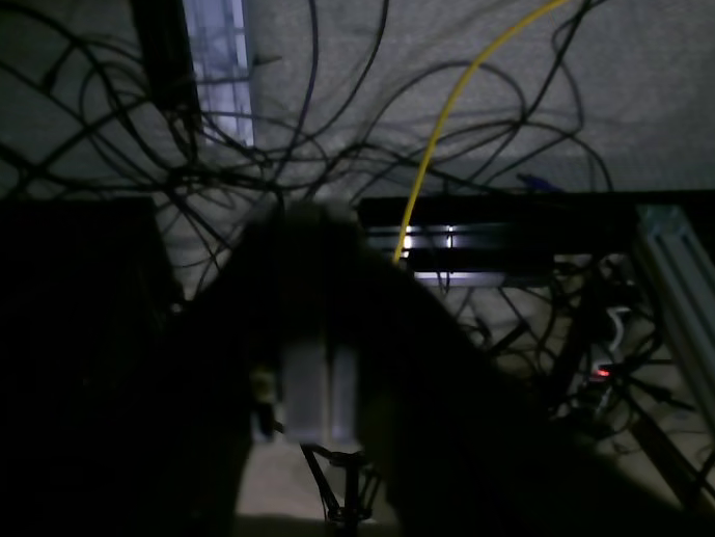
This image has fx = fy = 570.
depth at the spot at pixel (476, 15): 0.610 metres
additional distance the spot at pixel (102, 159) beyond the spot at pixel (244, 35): 0.169 metres
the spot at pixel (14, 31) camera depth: 0.615 metres
